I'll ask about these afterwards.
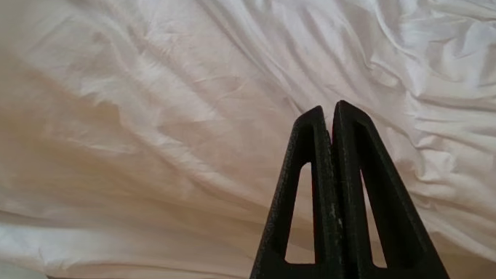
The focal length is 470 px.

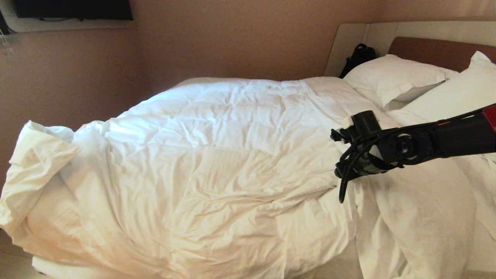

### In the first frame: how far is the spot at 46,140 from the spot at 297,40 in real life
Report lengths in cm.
about 25.0 centimetres

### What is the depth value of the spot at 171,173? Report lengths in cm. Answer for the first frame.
about 44.2 centimetres

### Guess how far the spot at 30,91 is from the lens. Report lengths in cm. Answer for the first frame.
about 44.2 centimetres

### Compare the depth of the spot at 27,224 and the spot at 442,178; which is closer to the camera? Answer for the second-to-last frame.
the spot at 442,178

